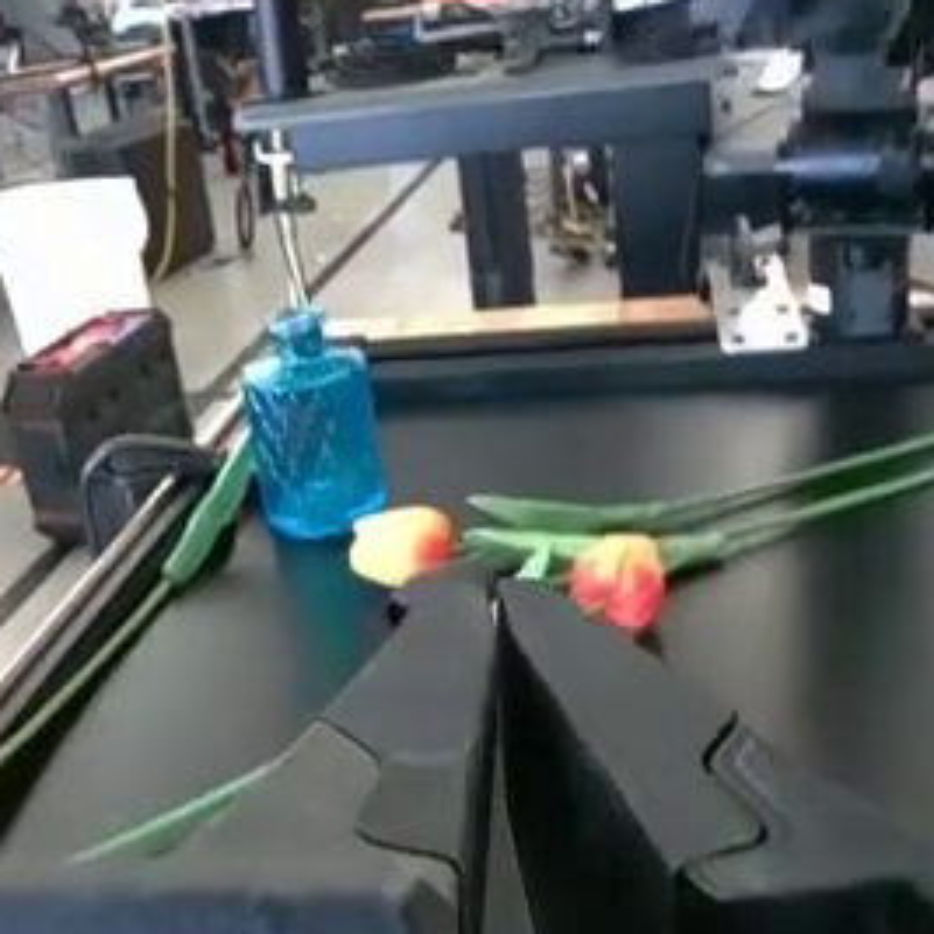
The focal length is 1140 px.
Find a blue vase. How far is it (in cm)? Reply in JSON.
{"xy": [306, 386], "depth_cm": 53.8}
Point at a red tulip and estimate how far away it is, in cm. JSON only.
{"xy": [617, 575], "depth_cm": 44.0}
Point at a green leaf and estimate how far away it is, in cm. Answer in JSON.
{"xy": [725, 501], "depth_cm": 53.6}
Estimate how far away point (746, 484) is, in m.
0.551
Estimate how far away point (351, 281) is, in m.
3.659
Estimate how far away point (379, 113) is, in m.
1.017
